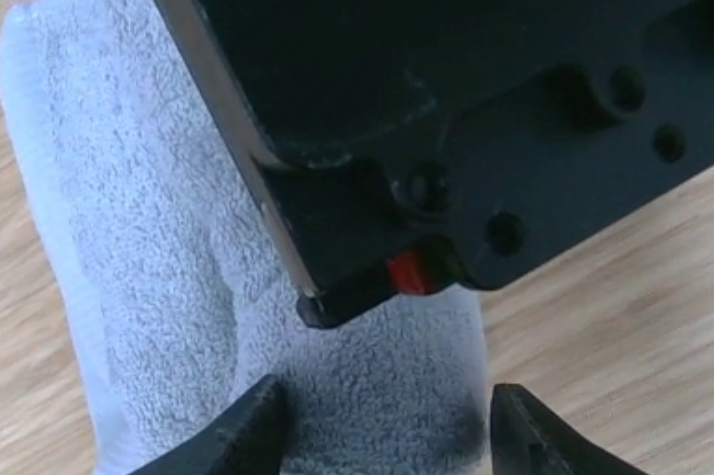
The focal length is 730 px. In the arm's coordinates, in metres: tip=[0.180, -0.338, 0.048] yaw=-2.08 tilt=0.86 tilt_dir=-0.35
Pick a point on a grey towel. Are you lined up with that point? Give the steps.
Grey towel: pixel (178, 295)
Spot straight below the gripper: (393, 402)
Gap right in the picture ~ -0.052 m
Gap up in the picture ~ 0.021 m
Picture right, in the arm's axes = (cos(yaw), sin(yaw)) = (cos(-2.08), sin(-2.08)) = (-0.487, -0.873)
Picture up, in the arm's axes = (-sin(yaw), cos(yaw)) = (0.873, -0.487)
Move = gap right * picture right + gap up * picture up = -0.052 * (-0.487, -0.873) + 0.021 * (0.873, -0.487) = (0.044, 0.035) m
Target = tip + move = (0.180, -0.338) + (0.044, 0.035) = (0.224, -0.303) m
Length of the move = sqrt(0.044**2 + 0.035**2) = 0.056 m
Lined up (within 0.02 m)? 0.056 >= 0.02, so no
